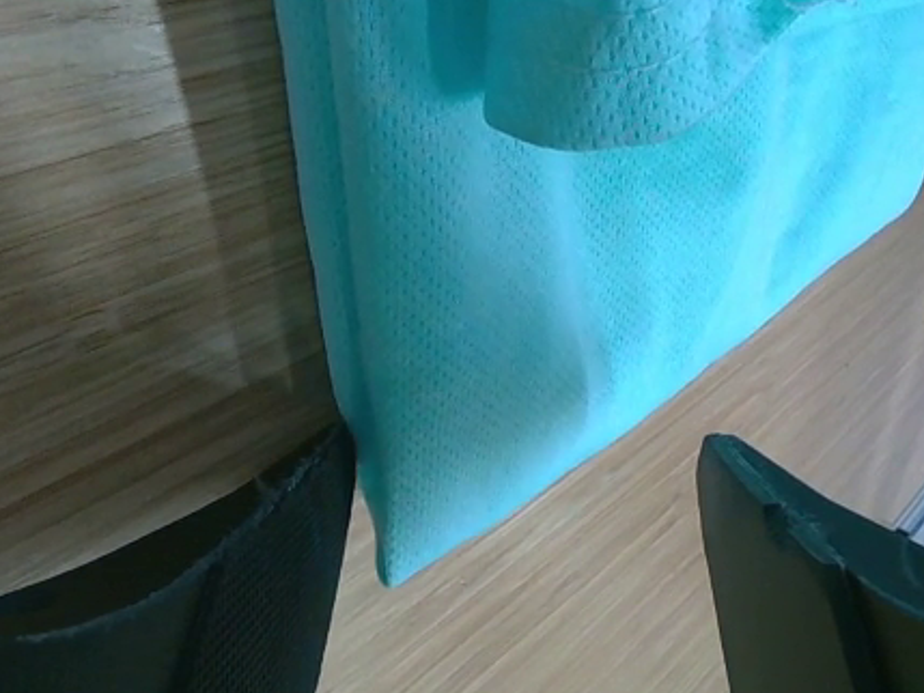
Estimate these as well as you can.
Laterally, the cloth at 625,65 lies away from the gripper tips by 13 millimeters right.
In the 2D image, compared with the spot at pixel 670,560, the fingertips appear higher.
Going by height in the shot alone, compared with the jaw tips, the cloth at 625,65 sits higher.
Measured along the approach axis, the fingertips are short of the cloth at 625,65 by 10 millimeters.
